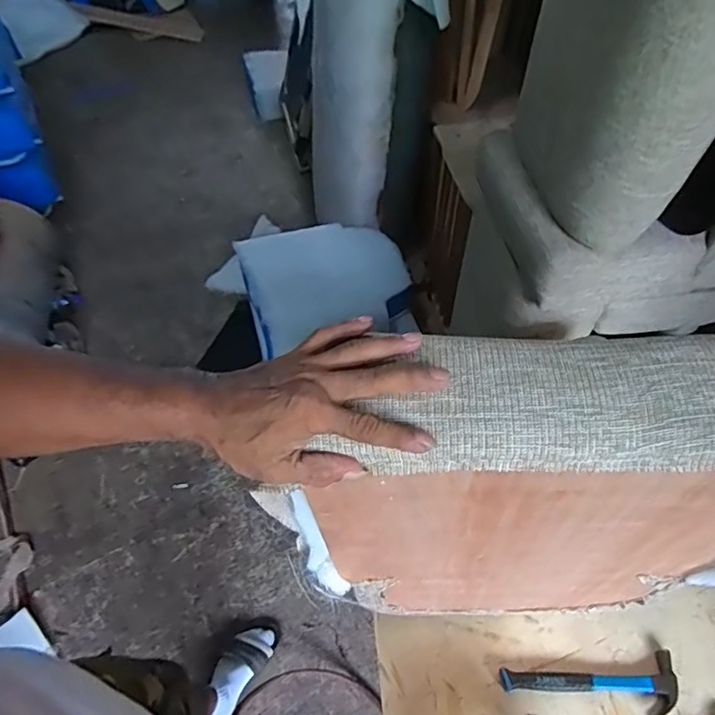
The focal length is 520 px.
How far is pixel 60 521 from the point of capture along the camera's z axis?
1.488 metres

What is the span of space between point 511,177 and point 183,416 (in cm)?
99.9

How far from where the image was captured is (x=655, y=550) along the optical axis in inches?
20.55

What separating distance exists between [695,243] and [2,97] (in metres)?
2.228

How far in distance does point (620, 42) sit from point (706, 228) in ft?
1.284

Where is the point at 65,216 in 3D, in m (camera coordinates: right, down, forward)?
(-1.139, -0.528, 2.467)

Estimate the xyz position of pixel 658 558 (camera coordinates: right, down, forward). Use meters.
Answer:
(0.358, 0.239, 0.545)

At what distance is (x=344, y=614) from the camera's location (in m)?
1.252

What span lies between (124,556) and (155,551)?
0.074 meters

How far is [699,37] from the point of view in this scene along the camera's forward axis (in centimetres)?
70.3

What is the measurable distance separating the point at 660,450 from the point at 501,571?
31.6 centimetres

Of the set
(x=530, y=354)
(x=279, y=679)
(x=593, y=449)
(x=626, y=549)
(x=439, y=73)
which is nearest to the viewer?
(x=593, y=449)

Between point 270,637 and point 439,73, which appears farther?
point 439,73

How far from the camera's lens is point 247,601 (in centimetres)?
128.8

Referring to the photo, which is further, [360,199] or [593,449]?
[360,199]

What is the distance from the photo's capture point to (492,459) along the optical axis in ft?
1.249

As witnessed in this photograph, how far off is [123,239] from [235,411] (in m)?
2.269

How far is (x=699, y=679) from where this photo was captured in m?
0.663

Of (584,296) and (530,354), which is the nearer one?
(530,354)

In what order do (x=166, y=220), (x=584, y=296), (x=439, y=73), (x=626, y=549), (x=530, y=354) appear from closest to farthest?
(x=530, y=354) → (x=626, y=549) → (x=584, y=296) → (x=439, y=73) → (x=166, y=220)

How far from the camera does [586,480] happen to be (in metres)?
0.400

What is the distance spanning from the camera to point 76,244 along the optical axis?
8.035 feet

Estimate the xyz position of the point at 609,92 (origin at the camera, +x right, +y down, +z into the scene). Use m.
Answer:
(0.396, -0.402, 0.825)
